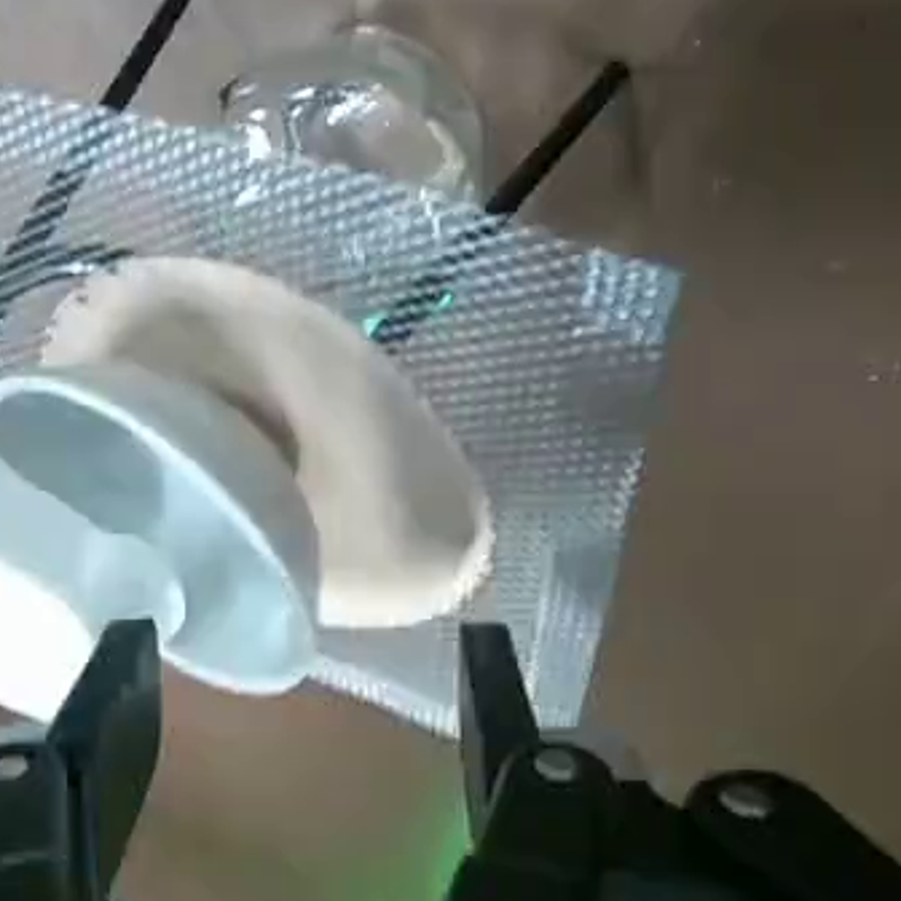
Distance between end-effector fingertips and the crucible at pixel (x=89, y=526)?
It's 1.6 inches.
